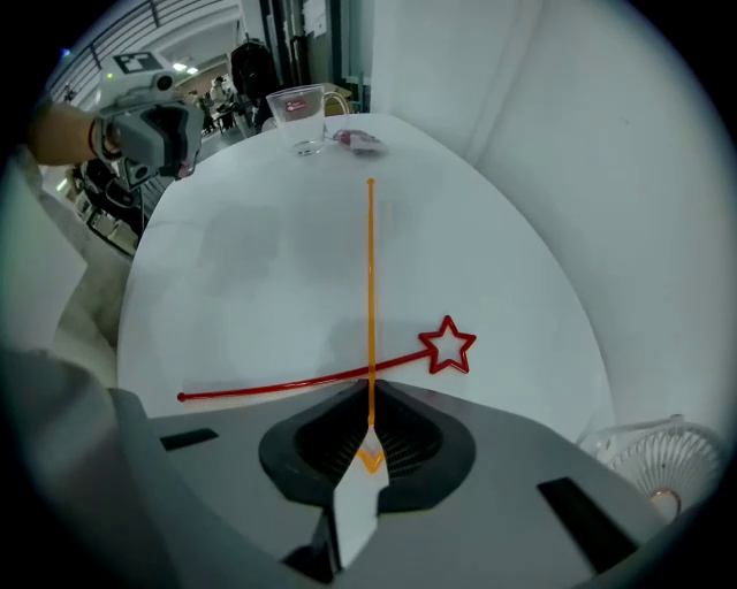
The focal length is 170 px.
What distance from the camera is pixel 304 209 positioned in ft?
0.562

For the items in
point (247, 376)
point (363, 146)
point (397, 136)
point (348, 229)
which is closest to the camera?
point (247, 376)

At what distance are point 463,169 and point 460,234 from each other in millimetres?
164

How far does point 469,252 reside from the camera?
6.24 inches

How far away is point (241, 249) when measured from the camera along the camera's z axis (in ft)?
0.489

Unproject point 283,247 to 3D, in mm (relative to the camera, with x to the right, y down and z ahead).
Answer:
(-81, -45, 151)

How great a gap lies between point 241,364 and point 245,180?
262 millimetres

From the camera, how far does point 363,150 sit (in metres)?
0.216

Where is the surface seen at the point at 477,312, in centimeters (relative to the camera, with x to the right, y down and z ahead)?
(9.2, 1.5, 13.4)

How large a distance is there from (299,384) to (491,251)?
0.216 m

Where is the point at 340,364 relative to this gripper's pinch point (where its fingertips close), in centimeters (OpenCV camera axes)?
(-1.4, -0.5, 0.8)

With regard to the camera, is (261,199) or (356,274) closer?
(356,274)

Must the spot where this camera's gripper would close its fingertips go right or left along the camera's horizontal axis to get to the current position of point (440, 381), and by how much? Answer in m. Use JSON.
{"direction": "right", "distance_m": 0.058}

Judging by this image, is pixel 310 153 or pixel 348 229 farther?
pixel 310 153

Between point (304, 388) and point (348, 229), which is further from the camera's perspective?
point (348, 229)

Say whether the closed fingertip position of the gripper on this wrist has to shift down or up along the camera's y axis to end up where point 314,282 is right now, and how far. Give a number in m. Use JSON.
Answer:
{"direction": "up", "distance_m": 0.063}

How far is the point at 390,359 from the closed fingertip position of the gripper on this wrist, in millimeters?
26

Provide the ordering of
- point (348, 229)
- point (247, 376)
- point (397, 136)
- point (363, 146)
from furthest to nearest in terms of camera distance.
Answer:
point (397, 136), point (363, 146), point (348, 229), point (247, 376)

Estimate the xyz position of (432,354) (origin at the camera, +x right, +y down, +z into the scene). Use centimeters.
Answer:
(4.6, 4.4, 12.0)

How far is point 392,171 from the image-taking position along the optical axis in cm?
20.7

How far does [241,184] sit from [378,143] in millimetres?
215

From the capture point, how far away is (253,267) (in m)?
0.141

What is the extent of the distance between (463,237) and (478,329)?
0.098 metres

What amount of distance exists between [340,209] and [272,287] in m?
0.105

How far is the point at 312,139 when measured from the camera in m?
0.235

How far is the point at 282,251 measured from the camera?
0.489 feet

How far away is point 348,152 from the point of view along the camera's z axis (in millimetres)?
228
